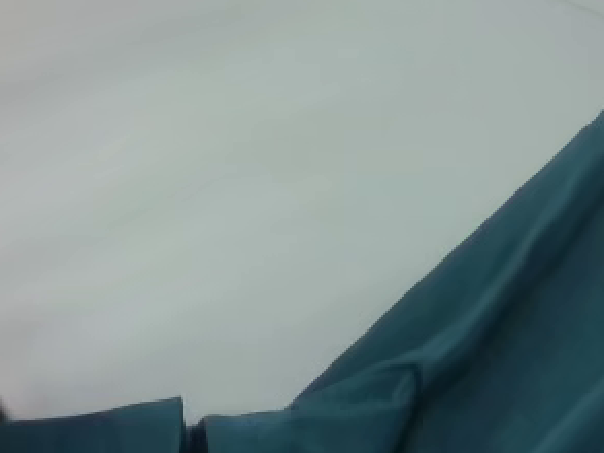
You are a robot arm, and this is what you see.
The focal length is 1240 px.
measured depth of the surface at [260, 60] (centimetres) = 64.4
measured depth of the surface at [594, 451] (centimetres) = 35.0
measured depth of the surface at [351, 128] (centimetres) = 56.8
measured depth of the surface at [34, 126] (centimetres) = 61.6
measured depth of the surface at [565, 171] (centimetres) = 50.4
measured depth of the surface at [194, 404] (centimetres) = 42.2
